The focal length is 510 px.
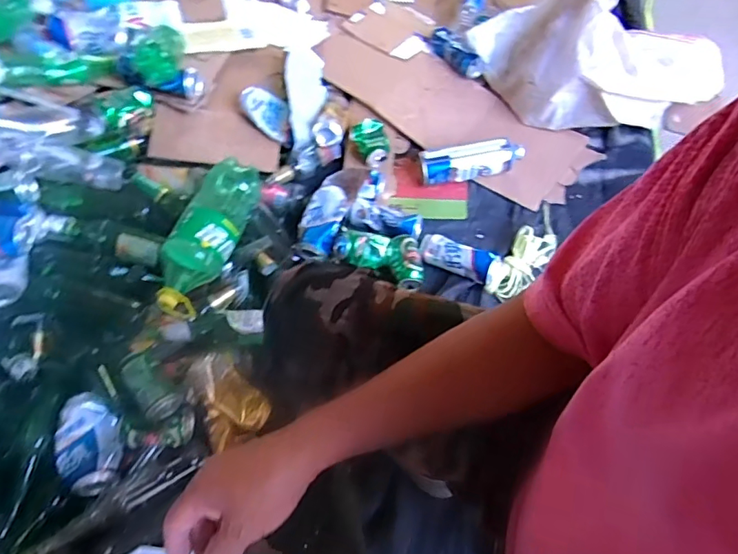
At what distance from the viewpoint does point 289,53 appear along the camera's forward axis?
1.327 metres

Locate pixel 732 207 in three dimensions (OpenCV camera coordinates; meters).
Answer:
(0.173, -0.033, 0.230)

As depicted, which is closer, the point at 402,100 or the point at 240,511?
the point at 240,511

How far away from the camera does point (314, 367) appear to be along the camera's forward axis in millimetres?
490

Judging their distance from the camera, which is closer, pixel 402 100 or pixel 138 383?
pixel 138 383

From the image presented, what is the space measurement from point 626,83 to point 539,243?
1.419ft

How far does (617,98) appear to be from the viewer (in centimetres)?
112.9

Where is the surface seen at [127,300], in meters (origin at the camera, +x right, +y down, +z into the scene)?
(-0.418, 0.043, 0.920)

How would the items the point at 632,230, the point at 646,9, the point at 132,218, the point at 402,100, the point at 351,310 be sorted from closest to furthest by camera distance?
1. the point at 632,230
2. the point at 351,310
3. the point at 132,218
4. the point at 402,100
5. the point at 646,9

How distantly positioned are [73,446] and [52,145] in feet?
1.822

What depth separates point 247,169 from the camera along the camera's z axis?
1.041 m

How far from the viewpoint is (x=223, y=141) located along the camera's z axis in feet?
3.726

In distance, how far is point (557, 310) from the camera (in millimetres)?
400

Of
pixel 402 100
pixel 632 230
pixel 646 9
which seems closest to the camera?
pixel 632 230

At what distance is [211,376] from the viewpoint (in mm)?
890

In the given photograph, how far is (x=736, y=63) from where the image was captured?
1419 millimetres

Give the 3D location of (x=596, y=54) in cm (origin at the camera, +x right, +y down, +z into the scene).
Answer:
(50.1, -48.7, 109.3)

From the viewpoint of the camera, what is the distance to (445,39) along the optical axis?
135.2 cm

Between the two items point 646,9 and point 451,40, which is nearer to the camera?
point 451,40

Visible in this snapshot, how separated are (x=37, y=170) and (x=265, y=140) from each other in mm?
430

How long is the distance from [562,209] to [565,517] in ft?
3.107

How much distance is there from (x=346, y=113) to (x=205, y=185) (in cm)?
39.3

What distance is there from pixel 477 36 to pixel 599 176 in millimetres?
489
